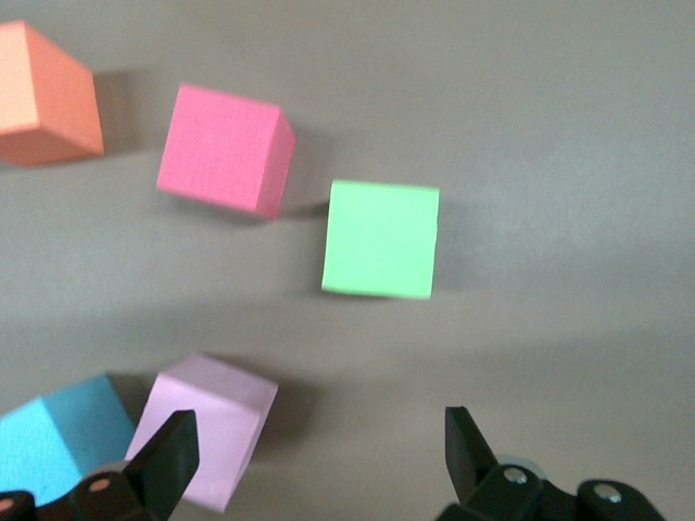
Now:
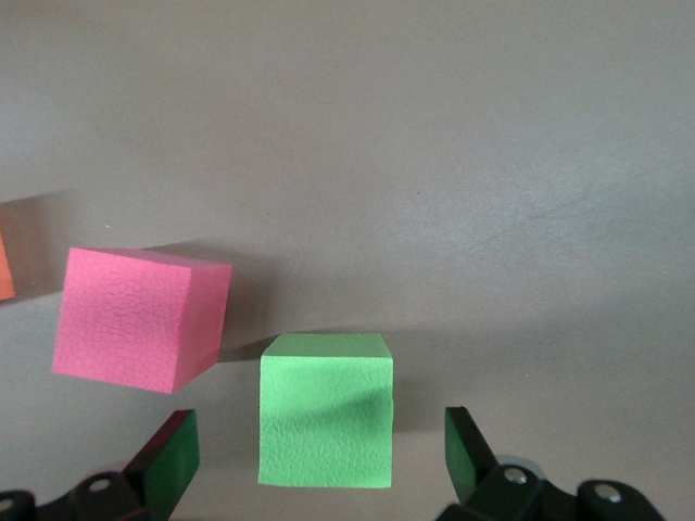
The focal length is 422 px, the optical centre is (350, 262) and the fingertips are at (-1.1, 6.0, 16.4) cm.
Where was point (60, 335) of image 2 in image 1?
[165, 155]
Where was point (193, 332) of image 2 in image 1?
[271, 170]
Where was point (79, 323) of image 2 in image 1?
[183, 144]
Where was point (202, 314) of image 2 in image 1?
[277, 159]
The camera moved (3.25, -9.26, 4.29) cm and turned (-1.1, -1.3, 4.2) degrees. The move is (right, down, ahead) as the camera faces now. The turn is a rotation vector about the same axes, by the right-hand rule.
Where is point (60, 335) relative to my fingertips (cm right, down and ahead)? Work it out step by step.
Match in image 1: (165, 155)
Lens distortion: small
With the camera's turn undone = (165, 155) rotated by (1.1, 1.3, -4.2) degrees = (168, 161)
Parallax in y = 161 - 335 = -174 px
Pixels from centre = 161 - 262 = -101 px
Depth = (focal length * move down - pixels from centre * move ahead) / parallax = (422 * (-9.26) - (-101) * 4.29) / (-174) = (-3907.72 - (-433.29)) / (-174) = -3474.43 / (-174) = 20.0 cm
Right of the camera ≈ -13.9 cm
Down from the camera ≈ 3.6 cm
Offset = (right, down, depth) - fingertips = (-13.9, 3.6, 20.0) - (-1.1, 6.0, 16.4) = (-12.8, -2.4, 3.6) cm
Would closing now pinch that exact spot? no
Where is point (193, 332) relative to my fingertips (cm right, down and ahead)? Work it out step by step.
Match in image 1: (271, 170)
Lens distortion: small
With the camera's turn undone = (271, 170) rotated by (1.1, 1.3, -4.2) degrees = (274, 168)
Parallax in y = 168 - 332 = -164 px
Pixels from centre = 168 - 262 = -94 px
Depth = (focal length * move down - pixels from centre * move ahead) / parallax = (422 * (-9.26) - (-94) * 4.29) / (-164) = (-3907.72 - (-403.26)) / (-164) = -3504.46 / (-164) = 21.4 cm
Right of the camera = (x - centre x) * depth / focal length = (193 - 350) * 21.4 / 422 = -8.0 cm
Down from the camera = (y - centre y) * depth / focal length = (332 - 262) * 21.4 / 422 = 3.5 cm
Offset = (right, down, depth) - fingertips = (-8.0, 3.5, 21.4) - (-1.1, 6.0, 16.4) = (-6.9, -2.5, 5.0) cm
Would closing now pinch that exact spot? no
